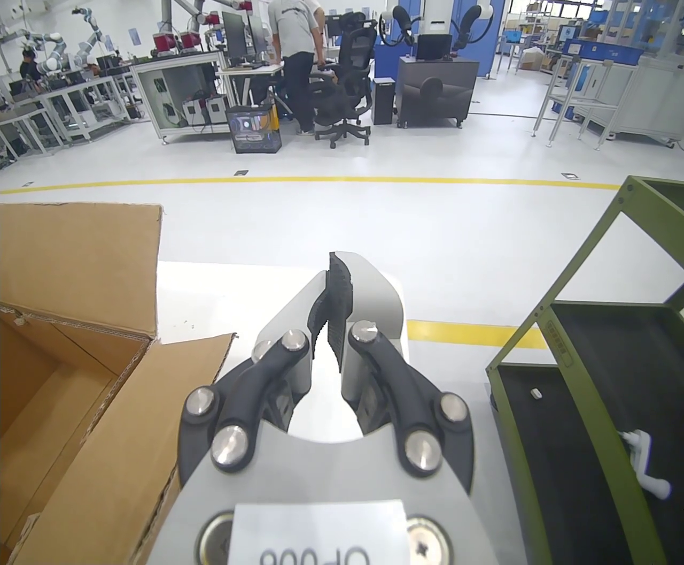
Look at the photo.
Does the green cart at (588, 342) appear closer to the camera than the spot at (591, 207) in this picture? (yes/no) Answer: yes
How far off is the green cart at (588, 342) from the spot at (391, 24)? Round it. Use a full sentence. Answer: Measured in 3D, the distance from the spot at (391, 24) to the green cart at (588, 342) is 4.0 m.
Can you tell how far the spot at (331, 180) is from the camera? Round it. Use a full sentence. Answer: The distance from the camera to the spot at (331, 180) is 2.2 m.
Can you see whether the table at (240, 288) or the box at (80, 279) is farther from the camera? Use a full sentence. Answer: From the camera's viewpoint, the farther of the table at (240, 288) and the box at (80, 279) is the table.
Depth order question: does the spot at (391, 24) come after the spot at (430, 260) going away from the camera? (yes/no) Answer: yes
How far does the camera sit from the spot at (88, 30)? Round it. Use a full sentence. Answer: Seen from the camera, the spot at (88, 30) lies at a depth of 3.5 m.
